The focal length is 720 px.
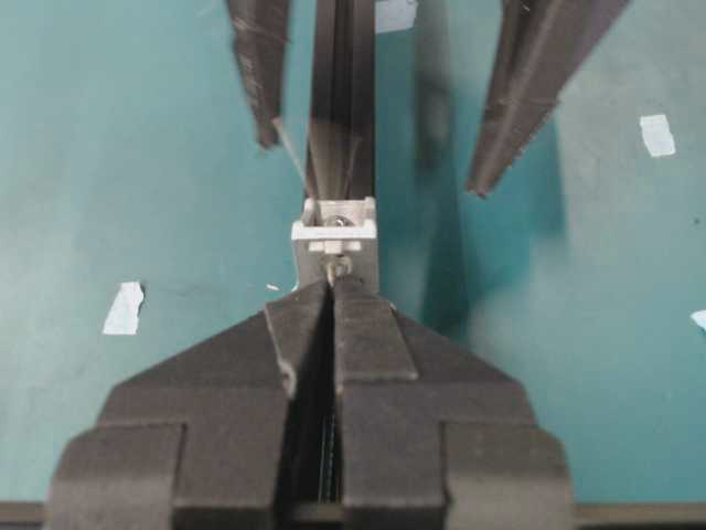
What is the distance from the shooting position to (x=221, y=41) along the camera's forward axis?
0.923ft

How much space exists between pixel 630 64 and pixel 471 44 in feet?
0.195

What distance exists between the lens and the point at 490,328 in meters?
0.216

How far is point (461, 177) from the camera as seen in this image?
0.802 feet

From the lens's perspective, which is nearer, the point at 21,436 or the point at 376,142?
the point at 21,436

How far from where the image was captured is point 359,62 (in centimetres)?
22.4

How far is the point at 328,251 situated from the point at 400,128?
0.099 meters

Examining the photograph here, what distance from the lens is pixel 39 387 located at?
21.3 cm

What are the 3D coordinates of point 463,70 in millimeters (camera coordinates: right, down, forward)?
(43, -77, 269)

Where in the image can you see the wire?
(293, 154)

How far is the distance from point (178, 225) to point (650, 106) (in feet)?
0.563

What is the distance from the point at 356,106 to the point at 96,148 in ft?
0.337

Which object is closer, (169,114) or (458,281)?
(458,281)

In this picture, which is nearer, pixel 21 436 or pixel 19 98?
pixel 21 436

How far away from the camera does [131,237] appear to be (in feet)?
0.779

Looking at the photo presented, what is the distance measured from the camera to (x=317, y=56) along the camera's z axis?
224 mm

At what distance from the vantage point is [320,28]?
9.08 inches

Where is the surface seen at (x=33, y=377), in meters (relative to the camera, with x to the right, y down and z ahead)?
(-0.094, 0.030, 0.215)
